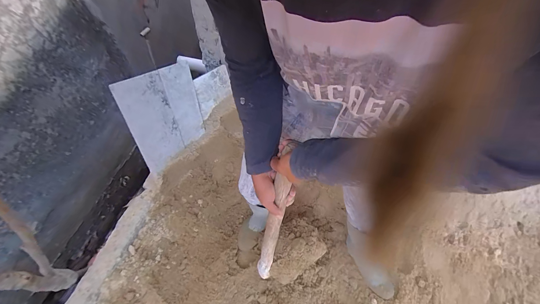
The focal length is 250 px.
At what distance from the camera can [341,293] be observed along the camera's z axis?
3.622ft

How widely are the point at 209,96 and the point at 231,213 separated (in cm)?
60.6

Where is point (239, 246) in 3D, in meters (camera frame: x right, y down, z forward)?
(-0.144, 0.441, 1.148)

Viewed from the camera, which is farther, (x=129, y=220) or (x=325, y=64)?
(x=129, y=220)

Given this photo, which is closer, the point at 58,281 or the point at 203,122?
the point at 58,281

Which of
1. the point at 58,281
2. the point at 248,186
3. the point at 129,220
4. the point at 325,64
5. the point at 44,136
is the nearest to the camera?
the point at 325,64

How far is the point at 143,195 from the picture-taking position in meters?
1.157

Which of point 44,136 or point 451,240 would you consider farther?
point 44,136

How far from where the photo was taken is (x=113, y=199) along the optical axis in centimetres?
186.4

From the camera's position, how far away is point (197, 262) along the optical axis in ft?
3.523

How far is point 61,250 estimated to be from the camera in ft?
5.085

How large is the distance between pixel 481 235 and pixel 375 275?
1.926 feet

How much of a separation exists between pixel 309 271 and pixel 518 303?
97.3cm

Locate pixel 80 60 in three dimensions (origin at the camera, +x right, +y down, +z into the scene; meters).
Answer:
(-1.092, -0.524, 1.415)

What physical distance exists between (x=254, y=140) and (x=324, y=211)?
31.38 inches

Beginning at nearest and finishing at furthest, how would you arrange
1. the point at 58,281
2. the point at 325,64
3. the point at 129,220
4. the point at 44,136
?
the point at 325,64, the point at 58,281, the point at 129,220, the point at 44,136

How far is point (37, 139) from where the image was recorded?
125.1 cm

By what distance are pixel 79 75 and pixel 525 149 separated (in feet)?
6.065

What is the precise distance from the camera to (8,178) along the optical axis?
3.715ft

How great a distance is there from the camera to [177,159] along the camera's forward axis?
3.957ft

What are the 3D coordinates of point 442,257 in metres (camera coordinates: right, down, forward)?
(0.794, 0.483, 1.131)

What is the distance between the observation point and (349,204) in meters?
0.853

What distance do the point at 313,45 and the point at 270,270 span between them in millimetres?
907
